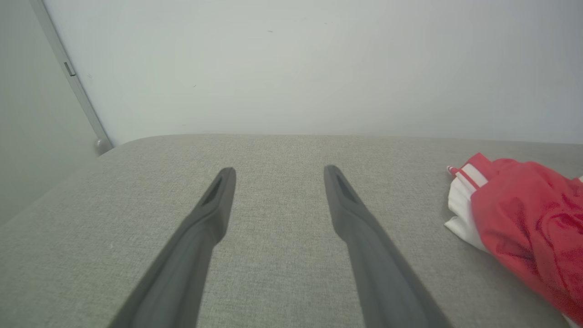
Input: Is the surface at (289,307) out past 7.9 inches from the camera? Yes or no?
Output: No.
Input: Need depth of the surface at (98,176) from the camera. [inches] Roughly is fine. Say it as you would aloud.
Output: Twelve inches.
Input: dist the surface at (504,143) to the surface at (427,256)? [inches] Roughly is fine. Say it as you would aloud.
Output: Twelve inches.
